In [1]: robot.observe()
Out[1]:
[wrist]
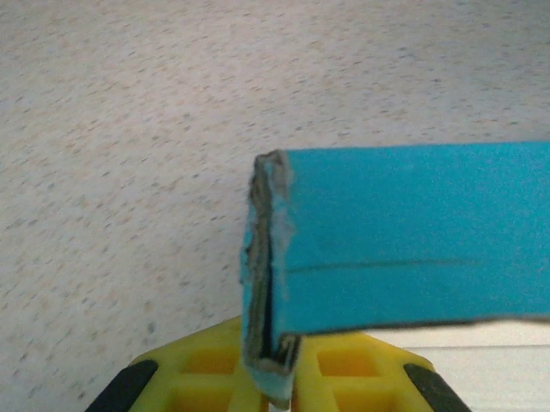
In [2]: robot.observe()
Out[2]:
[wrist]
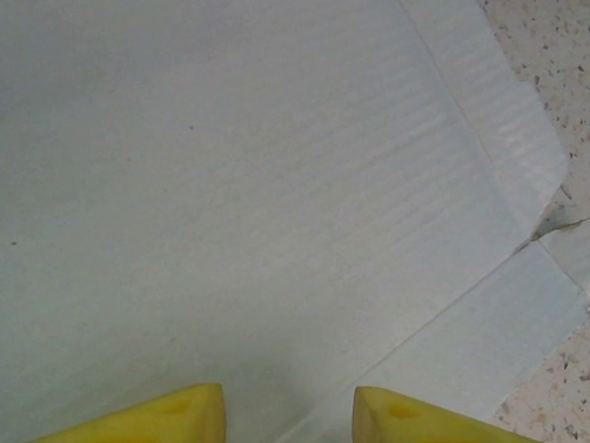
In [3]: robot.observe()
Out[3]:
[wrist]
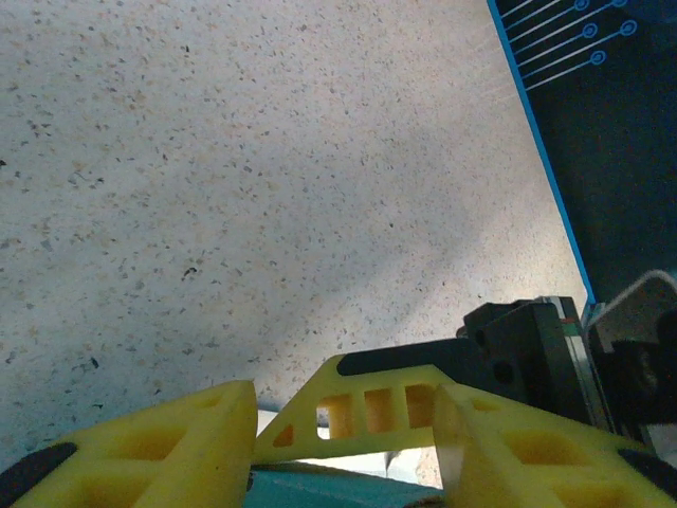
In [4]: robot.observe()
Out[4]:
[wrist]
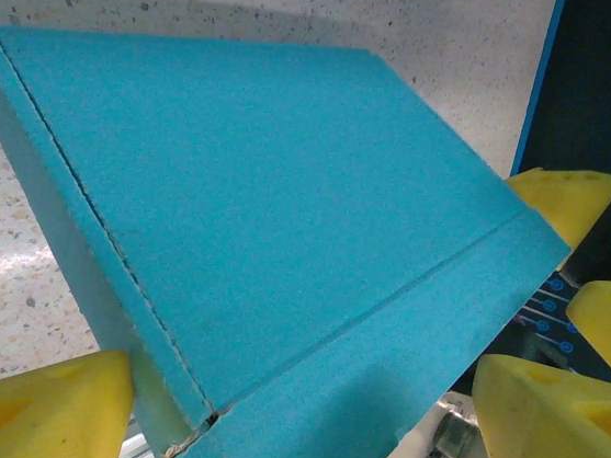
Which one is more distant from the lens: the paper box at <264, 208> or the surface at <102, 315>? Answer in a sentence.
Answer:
Checking the paper box at <264, 208> against the surface at <102, 315>, the farther from the camera turns out to be the paper box at <264, 208>.
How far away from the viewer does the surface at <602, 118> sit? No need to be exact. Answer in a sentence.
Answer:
Measured from the camera, the surface at <602, 118> is 571 millimetres away.
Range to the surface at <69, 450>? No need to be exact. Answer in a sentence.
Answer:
From where the picture was taken, the surface at <69, 450> is about 70 millimetres away.
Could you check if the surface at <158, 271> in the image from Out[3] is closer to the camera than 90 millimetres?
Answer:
no
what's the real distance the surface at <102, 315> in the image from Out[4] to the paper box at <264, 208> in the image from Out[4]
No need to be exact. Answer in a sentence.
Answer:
The distance separating the surface at <102, 315> in the image from Out[4] and the paper box at <264, 208> in the image from Out[4] is roughly 50 millimetres.
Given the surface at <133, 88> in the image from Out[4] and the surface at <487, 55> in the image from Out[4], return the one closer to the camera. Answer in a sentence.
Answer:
Looking at the surface at <133, 88> in the image from Out[4] and the surface at <487, 55> in the image from Out[4], the camera sits closer to the surface at <133, 88> in the image from Out[4].
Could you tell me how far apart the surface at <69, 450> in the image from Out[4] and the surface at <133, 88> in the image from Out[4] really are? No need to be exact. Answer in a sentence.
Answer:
Taking depth into account, the surface at <69, 450> in the image from Out[4] and the surface at <133, 88> in the image from Out[4] are 107 millimetres apart.
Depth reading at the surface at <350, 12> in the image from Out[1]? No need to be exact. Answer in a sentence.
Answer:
Measured from the camera, the surface at <350, 12> in the image from Out[1] is 280 millimetres away.
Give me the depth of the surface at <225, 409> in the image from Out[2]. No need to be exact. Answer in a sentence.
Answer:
The camera is separated from the surface at <225, 409> in the image from Out[2] by 92 millimetres.
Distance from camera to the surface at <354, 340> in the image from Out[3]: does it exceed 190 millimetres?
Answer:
yes
